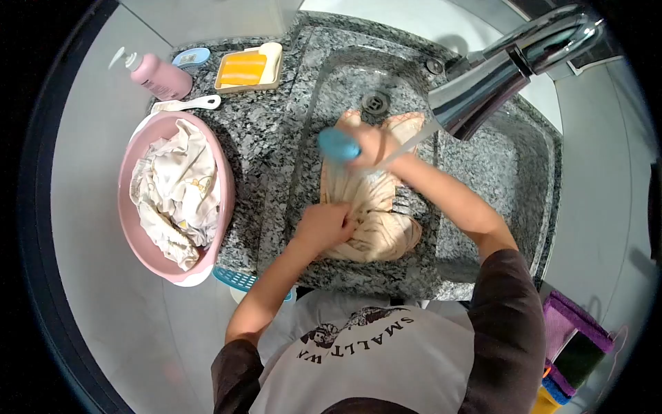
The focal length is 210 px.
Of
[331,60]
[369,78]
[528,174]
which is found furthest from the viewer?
[528,174]

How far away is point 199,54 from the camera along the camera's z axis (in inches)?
10.83

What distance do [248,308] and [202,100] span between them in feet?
1.208

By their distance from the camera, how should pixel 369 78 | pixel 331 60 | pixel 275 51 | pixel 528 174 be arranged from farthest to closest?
pixel 528 174 → pixel 369 78 → pixel 331 60 → pixel 275 51

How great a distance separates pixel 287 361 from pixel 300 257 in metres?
0.157

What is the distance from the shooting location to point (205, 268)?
25.7cm

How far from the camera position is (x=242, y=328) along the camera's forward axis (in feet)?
0.888

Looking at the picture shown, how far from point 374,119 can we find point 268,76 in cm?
24.6

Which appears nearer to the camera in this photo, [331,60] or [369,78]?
[331,60]

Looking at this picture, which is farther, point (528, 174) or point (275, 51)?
point (528, 174)

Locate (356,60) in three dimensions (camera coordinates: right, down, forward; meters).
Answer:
(0.032, -0.345, 0.389)

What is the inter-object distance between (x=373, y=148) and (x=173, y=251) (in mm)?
387

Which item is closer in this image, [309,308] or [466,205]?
[466,205]

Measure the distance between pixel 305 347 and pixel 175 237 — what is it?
256 mm

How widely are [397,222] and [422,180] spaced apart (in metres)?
0.098

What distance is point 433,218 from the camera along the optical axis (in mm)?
412

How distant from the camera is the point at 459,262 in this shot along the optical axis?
0.588 m

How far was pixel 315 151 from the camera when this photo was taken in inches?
16.26

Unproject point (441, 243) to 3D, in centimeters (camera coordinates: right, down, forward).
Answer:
(30.3, 9.4, 59.7)

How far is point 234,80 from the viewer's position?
292mm

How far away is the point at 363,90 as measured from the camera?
43.2 centimetres

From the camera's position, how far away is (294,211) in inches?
15.53

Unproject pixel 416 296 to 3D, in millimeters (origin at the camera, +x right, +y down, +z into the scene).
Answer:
(155, 174, 400)
